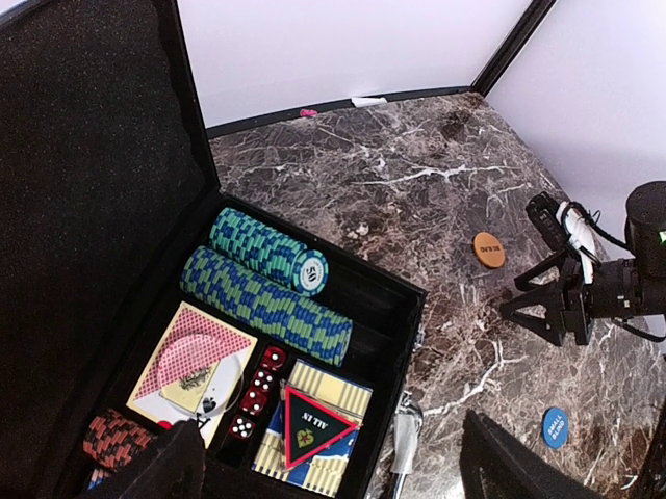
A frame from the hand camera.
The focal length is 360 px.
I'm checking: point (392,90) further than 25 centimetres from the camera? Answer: yep
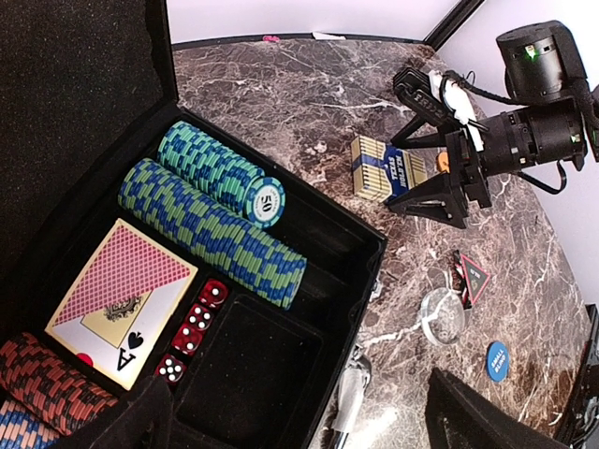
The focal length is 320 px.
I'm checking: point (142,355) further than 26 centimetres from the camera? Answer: nope
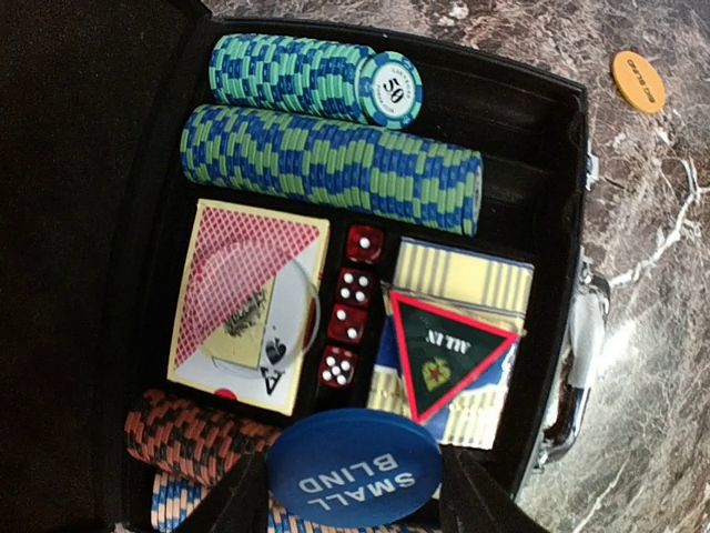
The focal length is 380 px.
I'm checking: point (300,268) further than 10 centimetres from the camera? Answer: yep
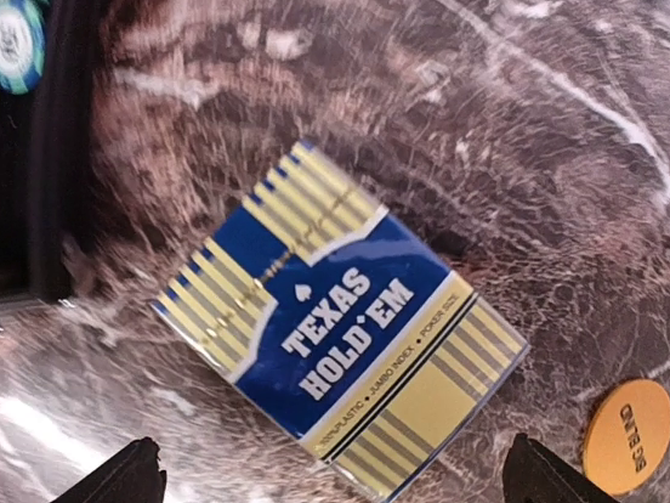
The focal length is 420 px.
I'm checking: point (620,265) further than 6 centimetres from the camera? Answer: yep
